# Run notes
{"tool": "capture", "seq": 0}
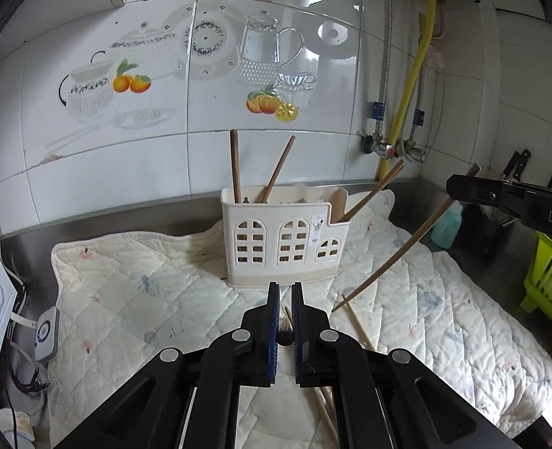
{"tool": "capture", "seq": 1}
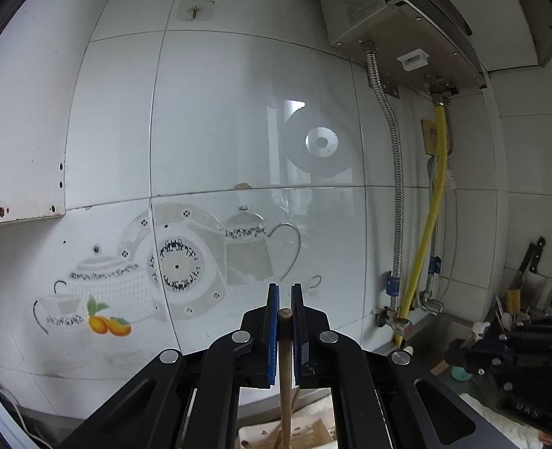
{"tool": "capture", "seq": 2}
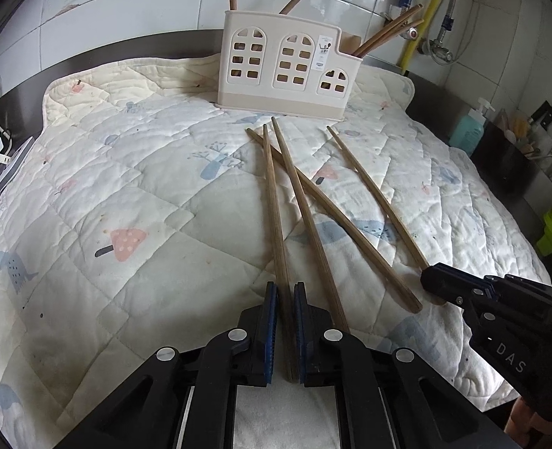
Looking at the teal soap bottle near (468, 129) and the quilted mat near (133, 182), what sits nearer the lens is the quilted mat.
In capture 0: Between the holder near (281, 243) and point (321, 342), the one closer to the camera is point (321, 342).
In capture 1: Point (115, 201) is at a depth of 23 cm.
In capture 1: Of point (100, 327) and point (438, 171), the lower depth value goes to point (100, 327).
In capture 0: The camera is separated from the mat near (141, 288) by 33 cm.
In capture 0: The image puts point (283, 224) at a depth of 32 cm.
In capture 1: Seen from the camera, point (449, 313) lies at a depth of 50 cm.
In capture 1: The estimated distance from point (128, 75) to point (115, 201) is 17 cm.
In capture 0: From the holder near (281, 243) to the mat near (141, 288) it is 24 cm.
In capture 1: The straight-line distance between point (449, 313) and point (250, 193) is 64 cm.
